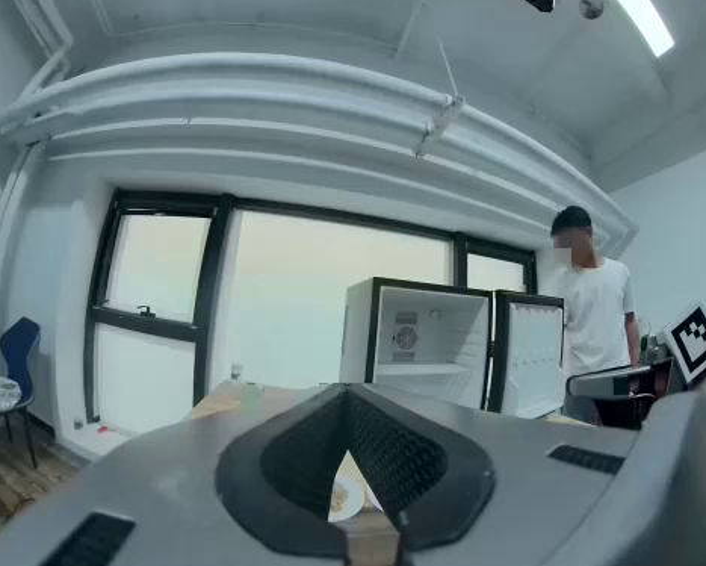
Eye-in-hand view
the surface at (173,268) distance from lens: 120.6 cm.
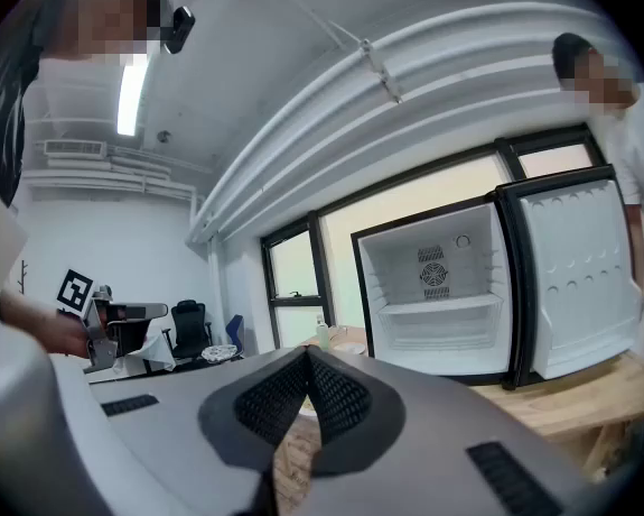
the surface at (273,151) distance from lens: 110.9 cm.
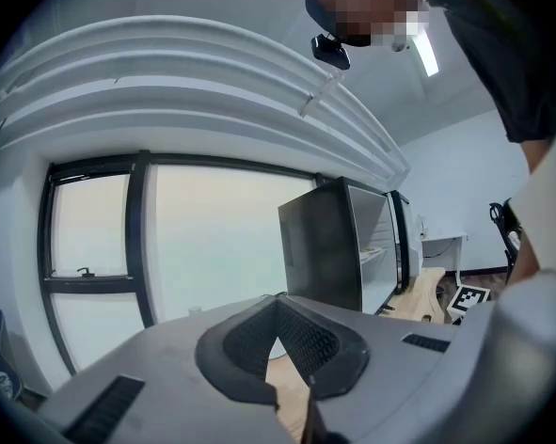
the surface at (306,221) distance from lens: 49.5 cm.
